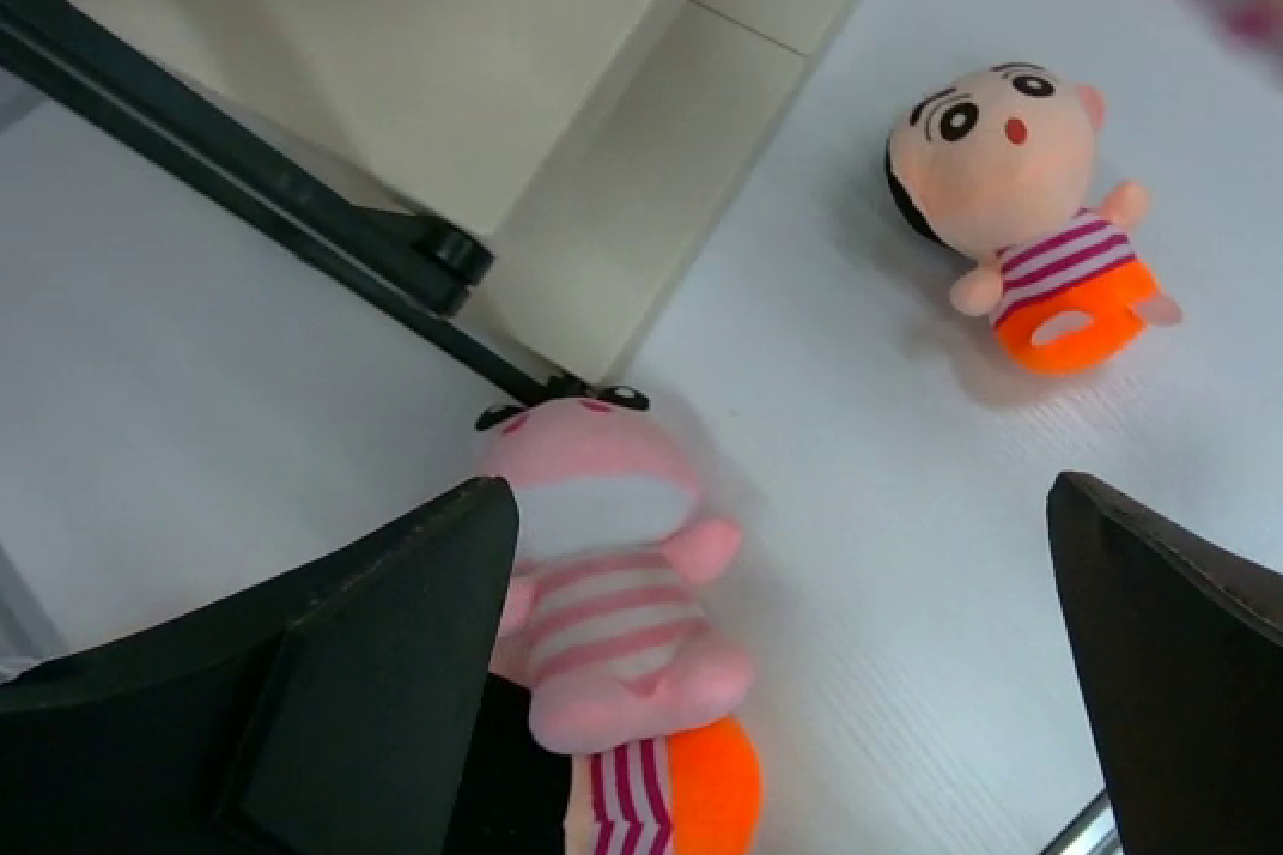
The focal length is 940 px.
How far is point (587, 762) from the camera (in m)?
0.417
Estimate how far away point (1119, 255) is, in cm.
47.5
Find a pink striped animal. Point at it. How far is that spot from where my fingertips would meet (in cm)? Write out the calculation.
Where the fingertips would meet: at (776, 500), depth ≈ 14.9 cm
Pink striped animal: at (604, 607), depth ≈ 40.9 cm
Forward = object depth − fingertip depth = 40.9 − 14.9 = 26.0 cm
Right of the fingertips ≈ -7.4 cm
Down from the fingertips ≈ 8.0 cm
Distance = √(forward² + right² + down²) = √(26.0² + (-7.4)² + 8.0²) = 28.2 cm
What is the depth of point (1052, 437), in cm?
51.8
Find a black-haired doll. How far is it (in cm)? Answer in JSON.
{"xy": [676, 822], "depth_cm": 40.5}
